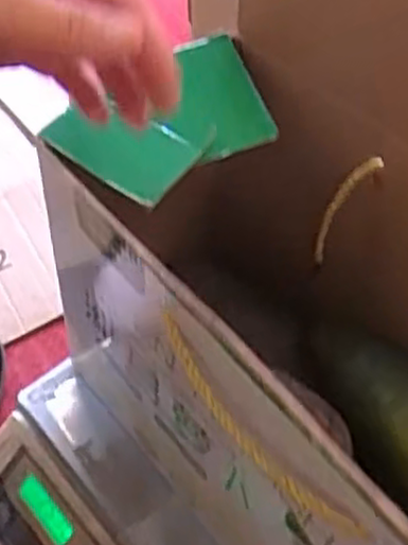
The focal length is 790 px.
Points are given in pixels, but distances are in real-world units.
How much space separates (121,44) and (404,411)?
0.912 ft

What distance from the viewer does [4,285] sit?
78.7 centimetres

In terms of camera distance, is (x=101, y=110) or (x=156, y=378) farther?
(x=156, y=378)

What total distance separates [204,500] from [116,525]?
7.5 cm

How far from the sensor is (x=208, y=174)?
519 mm

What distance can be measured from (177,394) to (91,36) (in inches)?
8.17

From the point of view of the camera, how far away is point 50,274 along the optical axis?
76.3 cm

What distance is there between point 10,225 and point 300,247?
39.0 cm

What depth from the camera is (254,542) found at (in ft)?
1.74

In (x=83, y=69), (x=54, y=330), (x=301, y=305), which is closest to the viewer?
(x=83, y=69)

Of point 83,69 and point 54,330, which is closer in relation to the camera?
point 83,69

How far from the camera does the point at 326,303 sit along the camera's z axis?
0.53 m

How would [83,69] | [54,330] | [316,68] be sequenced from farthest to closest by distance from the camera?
[54,330] → [316,68] → [83,69]

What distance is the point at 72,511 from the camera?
0.59 meters

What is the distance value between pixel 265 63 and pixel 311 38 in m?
0.04

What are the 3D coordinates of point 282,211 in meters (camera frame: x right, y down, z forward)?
(0.051, -0.040, 0.513)

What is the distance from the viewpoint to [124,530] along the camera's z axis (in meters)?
0.56

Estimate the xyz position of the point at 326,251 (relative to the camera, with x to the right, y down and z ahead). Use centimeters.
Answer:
(7.8, -1.3, 50.4)

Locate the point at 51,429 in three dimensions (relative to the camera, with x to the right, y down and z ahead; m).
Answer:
(-0.118, 0.121, 0.605)

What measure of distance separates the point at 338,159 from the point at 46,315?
0.39 metres

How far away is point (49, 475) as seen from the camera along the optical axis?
0.60 m

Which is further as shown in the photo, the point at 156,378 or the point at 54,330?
the point at 54,330

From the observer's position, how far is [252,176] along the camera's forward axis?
0.50 metres
